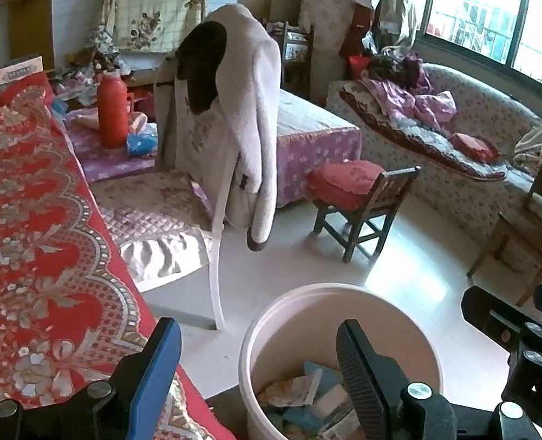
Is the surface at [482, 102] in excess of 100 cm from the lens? yes
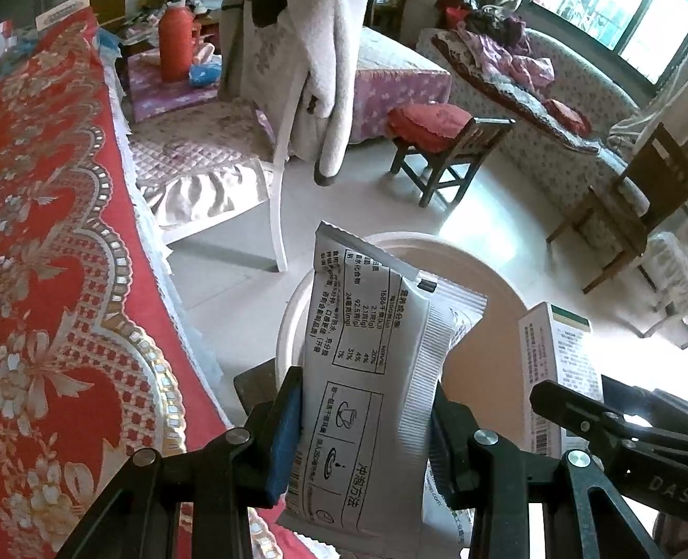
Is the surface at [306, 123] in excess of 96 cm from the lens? no
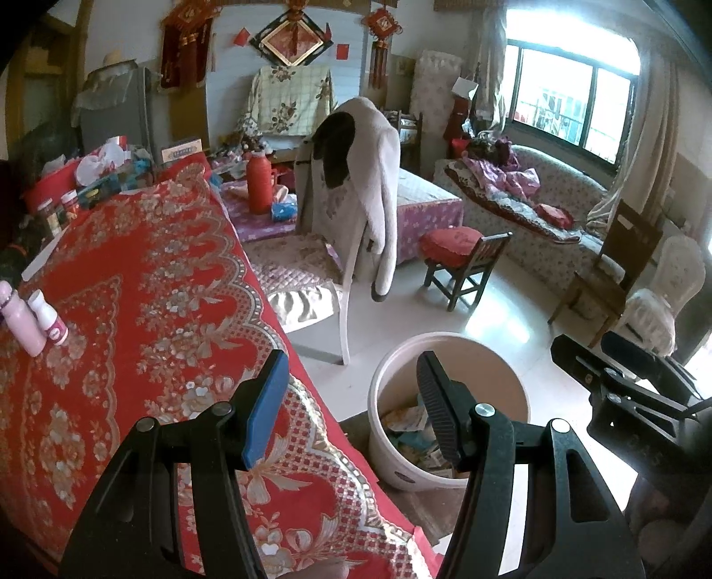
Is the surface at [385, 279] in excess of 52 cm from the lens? yes
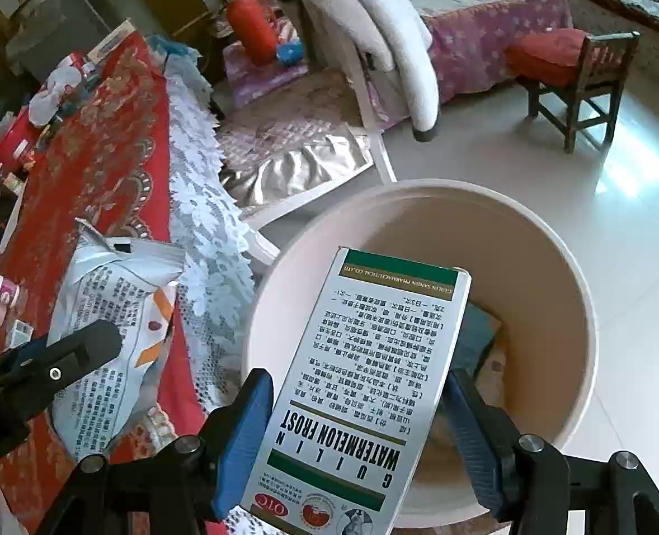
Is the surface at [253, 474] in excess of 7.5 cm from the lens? yes
